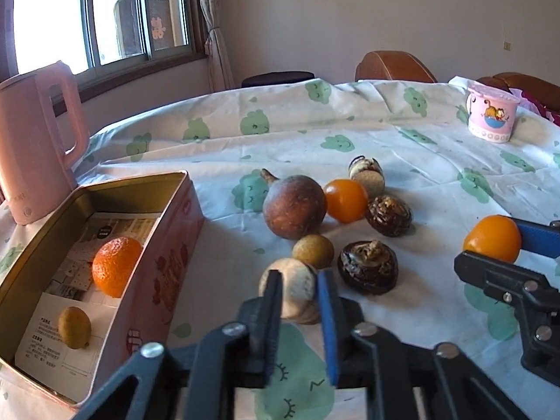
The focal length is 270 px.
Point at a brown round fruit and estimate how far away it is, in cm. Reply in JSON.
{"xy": [296, 202], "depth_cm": 18.0}
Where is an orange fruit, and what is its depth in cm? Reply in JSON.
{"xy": [116, 258], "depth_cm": 14.6}
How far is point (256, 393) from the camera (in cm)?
11.1
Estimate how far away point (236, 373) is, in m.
0.062
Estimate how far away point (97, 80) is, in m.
0.967
